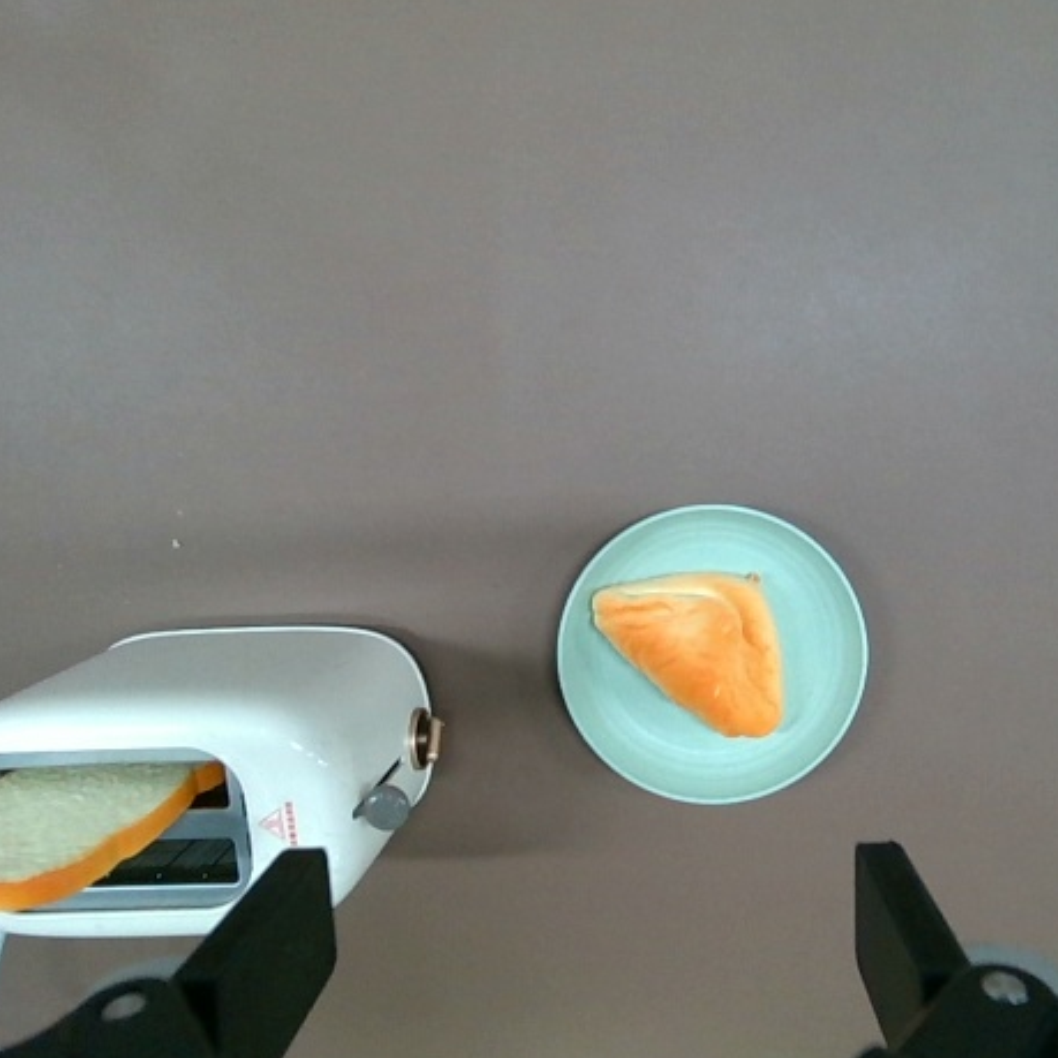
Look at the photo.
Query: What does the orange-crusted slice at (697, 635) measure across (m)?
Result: Best guess: 0.098 m.
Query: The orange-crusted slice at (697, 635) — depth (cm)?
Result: Somewhere near 55.0 cm.
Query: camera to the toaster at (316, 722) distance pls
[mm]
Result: That's 463 mm.
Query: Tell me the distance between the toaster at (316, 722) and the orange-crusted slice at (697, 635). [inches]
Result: About 8.8 in, straight-line.
